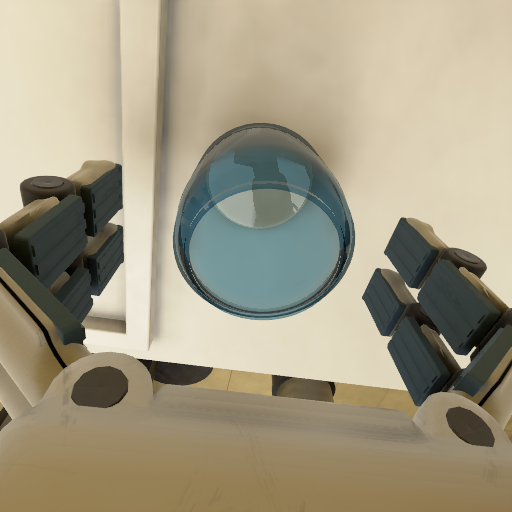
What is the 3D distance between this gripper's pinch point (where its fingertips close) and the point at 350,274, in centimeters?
13.8

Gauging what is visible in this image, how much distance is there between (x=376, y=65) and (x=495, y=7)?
63 mm

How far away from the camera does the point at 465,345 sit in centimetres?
9.9

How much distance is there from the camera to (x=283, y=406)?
56 millimetres

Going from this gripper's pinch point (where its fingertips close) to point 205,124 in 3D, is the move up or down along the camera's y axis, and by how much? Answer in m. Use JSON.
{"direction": "up", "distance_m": 0.073}

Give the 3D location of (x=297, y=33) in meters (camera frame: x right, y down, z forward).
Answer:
(0.022, -0.120, 0.174)

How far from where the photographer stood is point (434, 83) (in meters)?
0.19

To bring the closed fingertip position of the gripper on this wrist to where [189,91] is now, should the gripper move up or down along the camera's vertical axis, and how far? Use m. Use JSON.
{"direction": "up", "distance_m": 0.089}

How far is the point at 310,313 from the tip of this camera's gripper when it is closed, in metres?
0.15

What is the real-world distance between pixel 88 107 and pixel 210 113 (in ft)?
0.24

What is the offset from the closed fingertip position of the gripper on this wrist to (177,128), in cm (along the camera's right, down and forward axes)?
(-4.9, -7.1, 5.1)

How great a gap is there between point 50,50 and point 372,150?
0.20 meters

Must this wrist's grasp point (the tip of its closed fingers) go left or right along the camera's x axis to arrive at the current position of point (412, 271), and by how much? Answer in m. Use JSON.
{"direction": "right", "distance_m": 0.062}

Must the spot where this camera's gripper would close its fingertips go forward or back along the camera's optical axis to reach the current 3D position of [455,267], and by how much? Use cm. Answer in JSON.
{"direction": "back", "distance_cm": 3.8}

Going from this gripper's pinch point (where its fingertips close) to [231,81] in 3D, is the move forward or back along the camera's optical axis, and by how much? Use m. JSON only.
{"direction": "forward", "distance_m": 0.037}

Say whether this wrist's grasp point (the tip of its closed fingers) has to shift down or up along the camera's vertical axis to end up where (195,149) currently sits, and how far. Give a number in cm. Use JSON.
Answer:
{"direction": "up", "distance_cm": 6.0}

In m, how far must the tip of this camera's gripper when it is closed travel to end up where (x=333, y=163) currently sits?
0.10

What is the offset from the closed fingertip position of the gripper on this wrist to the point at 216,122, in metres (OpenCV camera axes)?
(-0.025, -0.074, 0.049)

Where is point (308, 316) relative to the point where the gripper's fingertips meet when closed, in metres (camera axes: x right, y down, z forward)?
(0.046, 0.062, 0.137)

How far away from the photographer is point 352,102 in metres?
0.19
